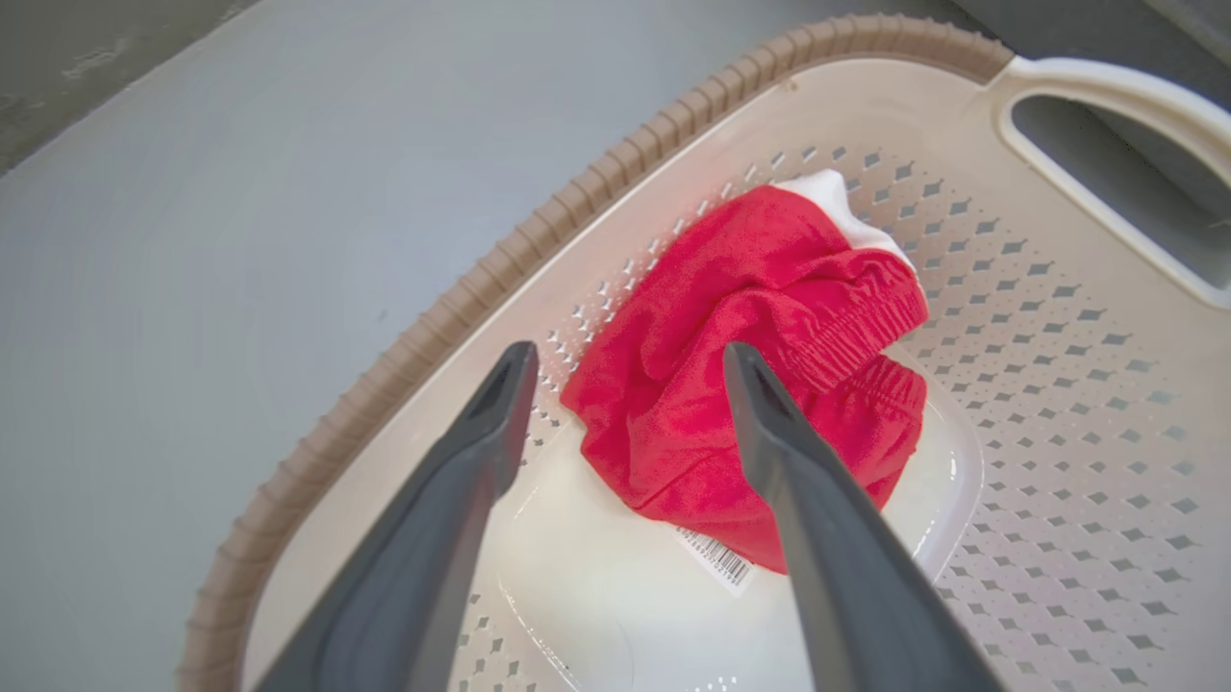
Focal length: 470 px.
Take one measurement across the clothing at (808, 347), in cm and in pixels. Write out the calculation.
True size ≈ 14.0 cm
Edges: (621, 499), (911, 265)
Apparent size = √((911 − 621)² + (499 − 265)²) = 373 px
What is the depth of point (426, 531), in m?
0.063
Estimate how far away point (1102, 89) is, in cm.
11.2
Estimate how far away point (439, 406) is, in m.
0.127
